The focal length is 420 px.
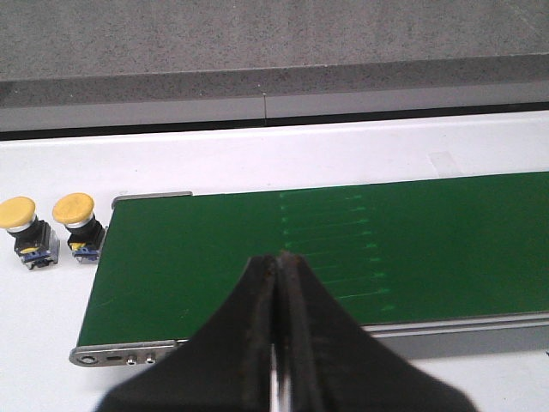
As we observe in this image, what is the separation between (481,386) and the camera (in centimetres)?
35.2

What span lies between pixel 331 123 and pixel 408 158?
0.128 m

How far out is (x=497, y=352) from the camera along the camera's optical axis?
14.63 inches

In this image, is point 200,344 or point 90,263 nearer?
point 200,344

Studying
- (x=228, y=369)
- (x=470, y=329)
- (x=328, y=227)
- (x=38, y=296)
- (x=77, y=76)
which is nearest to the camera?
(x=228, y=369)

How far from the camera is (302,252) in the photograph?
1.218 ft

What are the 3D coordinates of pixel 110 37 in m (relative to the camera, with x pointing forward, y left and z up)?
(0.603, 0.234, 0.213)

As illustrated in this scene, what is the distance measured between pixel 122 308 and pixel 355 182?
12.02 inches

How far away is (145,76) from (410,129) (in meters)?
0.363

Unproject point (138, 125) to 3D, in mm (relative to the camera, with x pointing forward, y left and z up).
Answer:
(603, 195, 87)

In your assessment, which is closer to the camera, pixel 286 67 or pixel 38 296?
pixel 38 296

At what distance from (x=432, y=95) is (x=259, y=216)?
0.335 metres

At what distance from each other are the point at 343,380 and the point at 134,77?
537mm

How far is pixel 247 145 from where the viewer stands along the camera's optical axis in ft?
1.896

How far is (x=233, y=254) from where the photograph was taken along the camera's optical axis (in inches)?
14.66

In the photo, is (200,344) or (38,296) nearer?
(200,344)

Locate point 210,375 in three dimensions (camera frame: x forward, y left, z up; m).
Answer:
(0.063, 0.010, -0.028)

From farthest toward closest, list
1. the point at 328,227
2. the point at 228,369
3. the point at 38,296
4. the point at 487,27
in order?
the point at 487,27 → the point at 38,296 → the point at 328,227 → the point at 228,369

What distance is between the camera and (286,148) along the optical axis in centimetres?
57.2

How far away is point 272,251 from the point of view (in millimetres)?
373

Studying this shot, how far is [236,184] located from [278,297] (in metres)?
0.423

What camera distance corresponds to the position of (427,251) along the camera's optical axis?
1.201 ft

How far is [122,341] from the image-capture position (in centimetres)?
32.0
